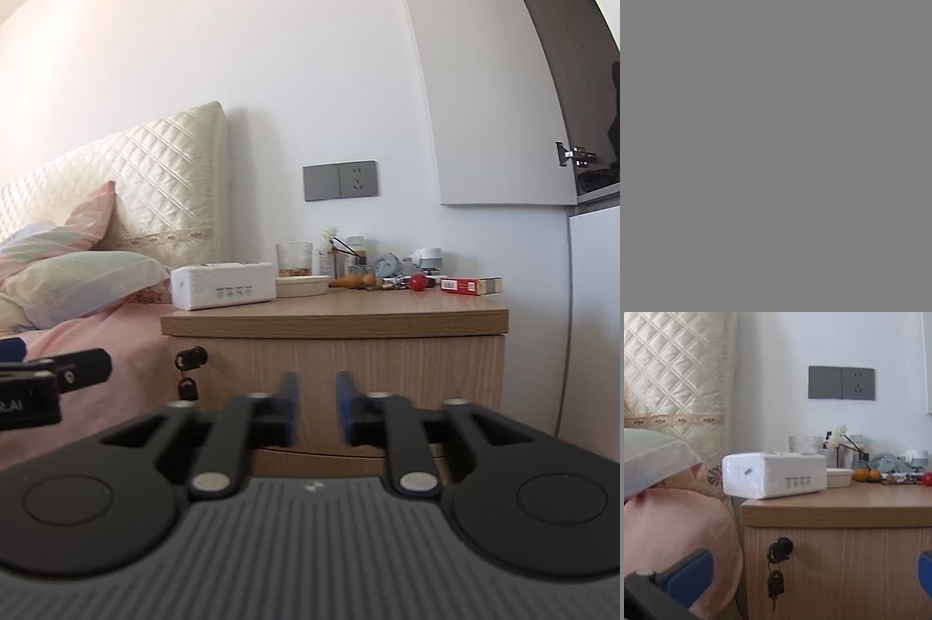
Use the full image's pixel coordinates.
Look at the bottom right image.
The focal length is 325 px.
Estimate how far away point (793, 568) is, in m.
0.378
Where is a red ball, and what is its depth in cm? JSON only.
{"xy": [929, 478], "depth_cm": 60.7}
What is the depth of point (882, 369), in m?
0.808
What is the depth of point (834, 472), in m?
0.564
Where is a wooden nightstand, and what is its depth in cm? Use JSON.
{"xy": [887, 510], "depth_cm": 36.7}
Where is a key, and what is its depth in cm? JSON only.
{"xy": [776, 584], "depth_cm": 35.1}
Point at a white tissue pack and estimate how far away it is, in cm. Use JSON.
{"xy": [774, 474], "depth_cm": 41.0}
